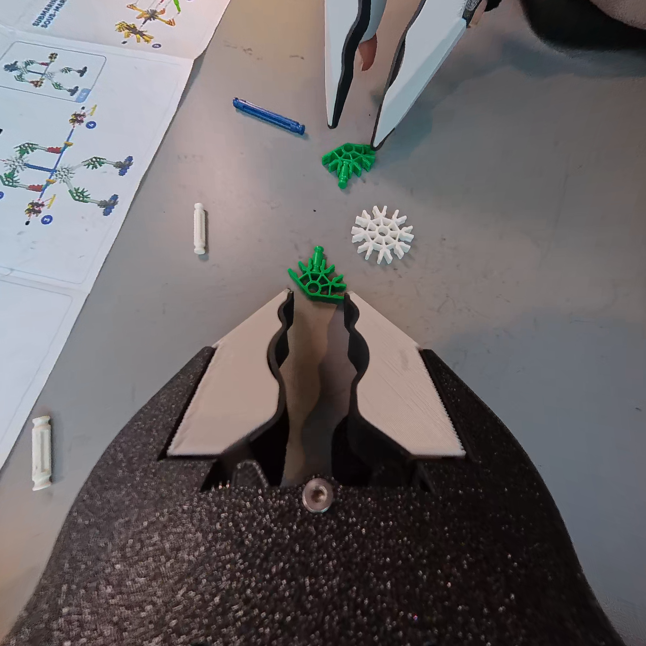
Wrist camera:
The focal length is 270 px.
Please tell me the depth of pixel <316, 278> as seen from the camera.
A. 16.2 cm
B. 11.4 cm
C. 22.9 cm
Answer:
A.
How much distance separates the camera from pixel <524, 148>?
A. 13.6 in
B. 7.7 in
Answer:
B.
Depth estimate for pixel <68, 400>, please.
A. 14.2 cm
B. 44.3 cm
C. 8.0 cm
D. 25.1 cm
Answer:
A.
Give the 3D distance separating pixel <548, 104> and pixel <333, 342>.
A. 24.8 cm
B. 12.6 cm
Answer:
A.
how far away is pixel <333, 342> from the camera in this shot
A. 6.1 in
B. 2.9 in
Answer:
A.
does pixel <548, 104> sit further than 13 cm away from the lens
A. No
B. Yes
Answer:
B.
